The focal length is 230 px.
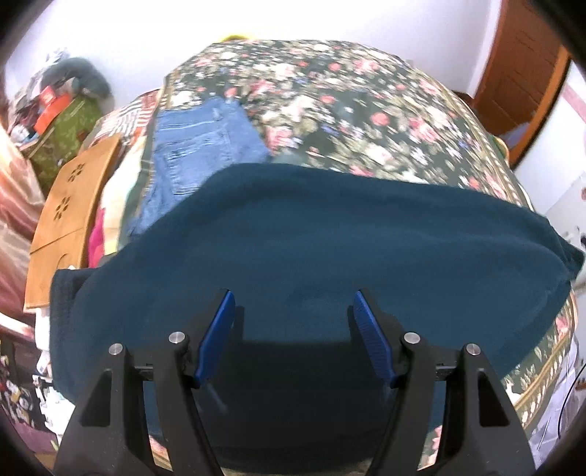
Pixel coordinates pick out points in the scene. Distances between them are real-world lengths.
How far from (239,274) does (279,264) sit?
3.0cm

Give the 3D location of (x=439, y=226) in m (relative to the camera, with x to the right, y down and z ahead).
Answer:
(0.132, -0.010, 0.175)

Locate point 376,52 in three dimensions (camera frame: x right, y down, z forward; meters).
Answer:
(0.219, -0.490, 0.418)

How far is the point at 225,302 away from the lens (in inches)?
3.96

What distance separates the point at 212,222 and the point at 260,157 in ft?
0.38

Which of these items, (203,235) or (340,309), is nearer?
(340,309)

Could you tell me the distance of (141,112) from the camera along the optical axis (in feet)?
1.95

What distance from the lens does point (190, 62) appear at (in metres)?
0.45

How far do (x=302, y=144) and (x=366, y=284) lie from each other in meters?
0.17

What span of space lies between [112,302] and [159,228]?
0.09m

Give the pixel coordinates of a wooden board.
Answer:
(69, 204)

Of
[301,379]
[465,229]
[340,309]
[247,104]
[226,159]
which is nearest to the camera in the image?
[301,379]

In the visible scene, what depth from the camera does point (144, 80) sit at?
918mm

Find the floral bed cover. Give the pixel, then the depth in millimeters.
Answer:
(348, 109), 293 millimeters

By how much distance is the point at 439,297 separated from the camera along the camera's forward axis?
0.14 m

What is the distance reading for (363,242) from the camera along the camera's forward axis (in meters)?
0.17

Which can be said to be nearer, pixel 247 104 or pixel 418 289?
pixel 418 289

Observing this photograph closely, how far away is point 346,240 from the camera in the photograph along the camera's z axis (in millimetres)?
170

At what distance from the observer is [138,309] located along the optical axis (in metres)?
0.16
